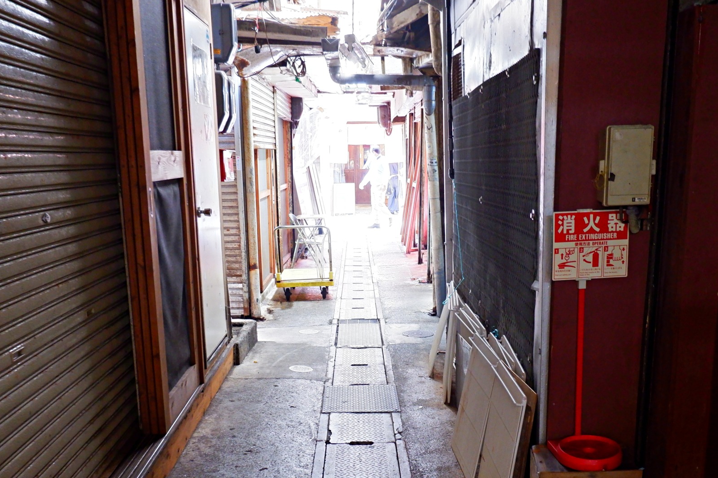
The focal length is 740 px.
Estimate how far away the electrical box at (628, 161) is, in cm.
239.9
